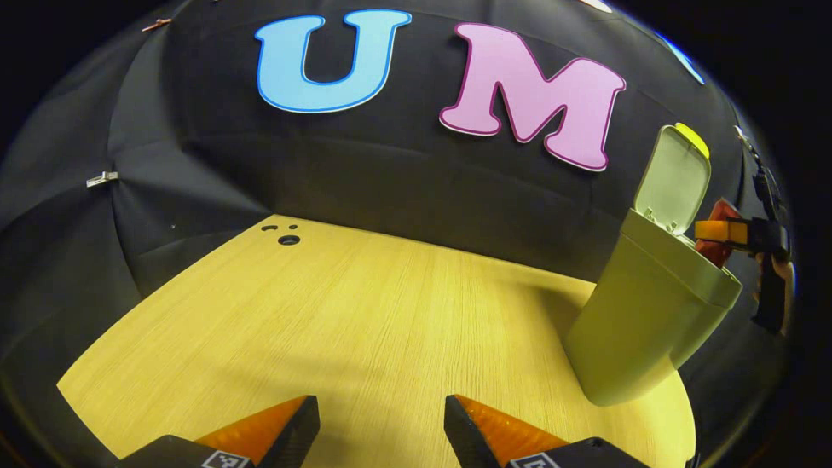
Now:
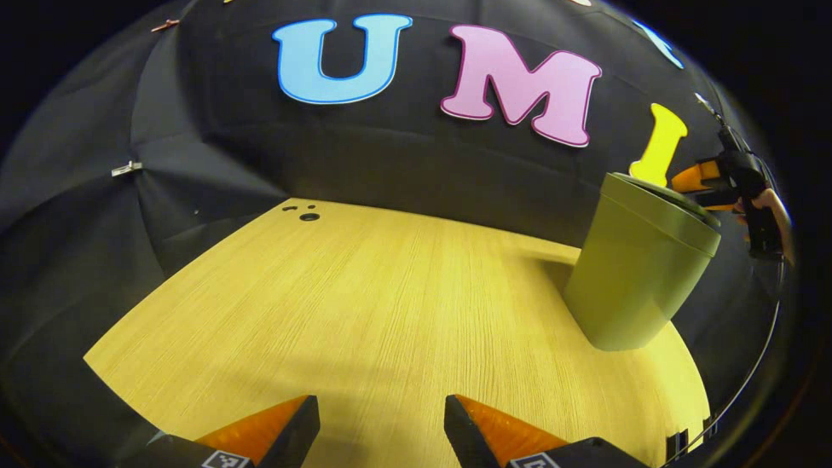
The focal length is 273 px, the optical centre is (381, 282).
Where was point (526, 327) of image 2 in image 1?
[519, 388]
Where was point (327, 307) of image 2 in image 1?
[292, 361]
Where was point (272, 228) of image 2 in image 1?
[252, 248]
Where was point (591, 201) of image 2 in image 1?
[603, 232]
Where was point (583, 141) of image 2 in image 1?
[601, 165]
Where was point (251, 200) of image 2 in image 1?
[231, 216]
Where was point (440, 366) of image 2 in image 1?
[413, 442]
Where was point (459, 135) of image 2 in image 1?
[460, 152]
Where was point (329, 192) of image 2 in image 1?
[314, 211]
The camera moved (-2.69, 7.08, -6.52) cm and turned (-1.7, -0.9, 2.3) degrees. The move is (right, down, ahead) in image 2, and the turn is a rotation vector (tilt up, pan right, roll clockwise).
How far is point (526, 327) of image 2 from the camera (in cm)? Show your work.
Match in image 1: (519, 388)
Lens distortion: too large to triangulate
Estimated depth ~ 39.3 cm
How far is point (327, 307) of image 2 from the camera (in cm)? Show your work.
Match in image 1: (292, 361)
Lens distortion: too large to triangulate
Estimated depth ~ 40.6 cm
